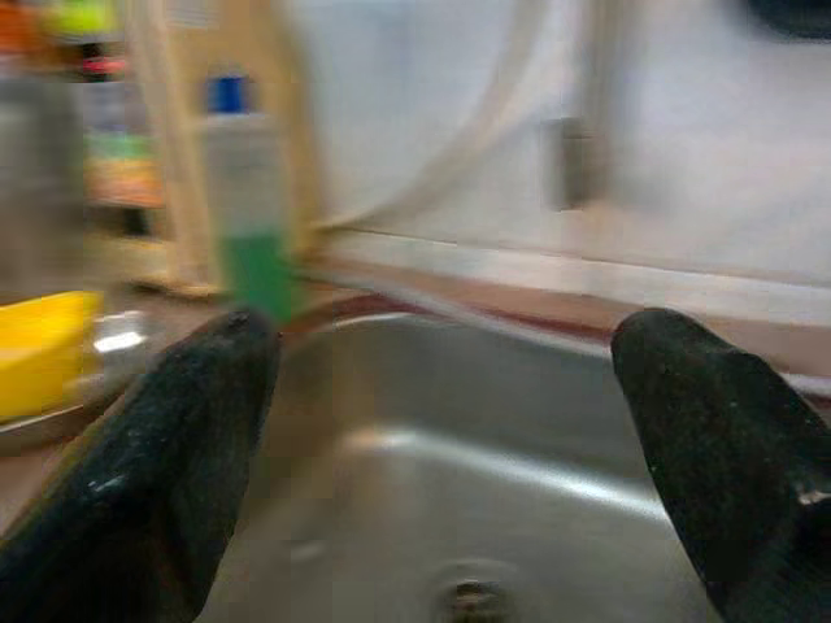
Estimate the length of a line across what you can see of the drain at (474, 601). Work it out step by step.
Physical size ≈ 5.1 cm
Opposite edges: (440, 601), (510, 601)
Apparent size = 510 - 440 = 70 px
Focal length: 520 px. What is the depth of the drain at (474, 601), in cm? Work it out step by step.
Distance from the camera = focal length · physical size / apparent size = 520 · 5.1 / 70 = 37.9 cm
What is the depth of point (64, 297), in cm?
36.4
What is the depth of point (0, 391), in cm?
28.4
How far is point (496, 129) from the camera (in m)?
0.461
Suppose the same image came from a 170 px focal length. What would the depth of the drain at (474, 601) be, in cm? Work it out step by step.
Distance from the camera = focal length · physical size / apparent size = 170 · 5.1 / 70 = 12.4 cm
